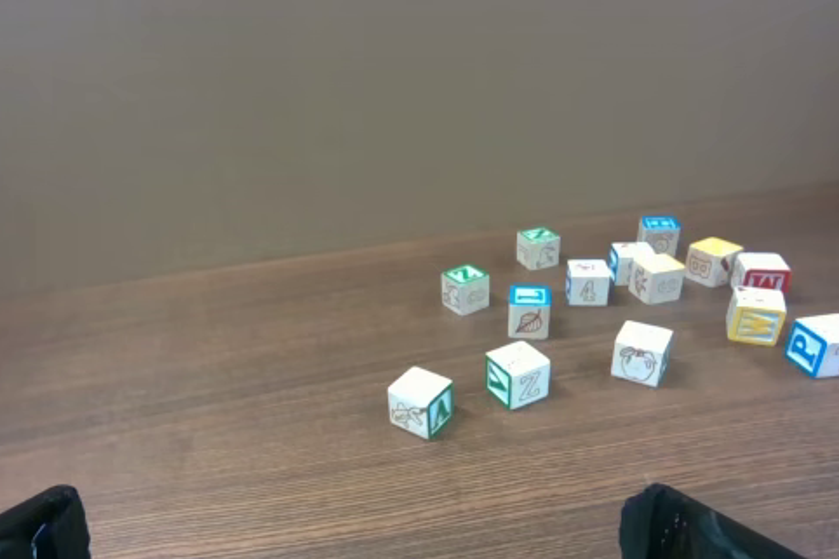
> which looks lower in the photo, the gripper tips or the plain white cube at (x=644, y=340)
the gripper tips
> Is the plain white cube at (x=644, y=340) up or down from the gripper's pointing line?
down
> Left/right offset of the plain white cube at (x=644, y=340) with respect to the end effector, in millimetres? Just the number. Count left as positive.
-185
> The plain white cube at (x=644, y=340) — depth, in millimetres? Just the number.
374
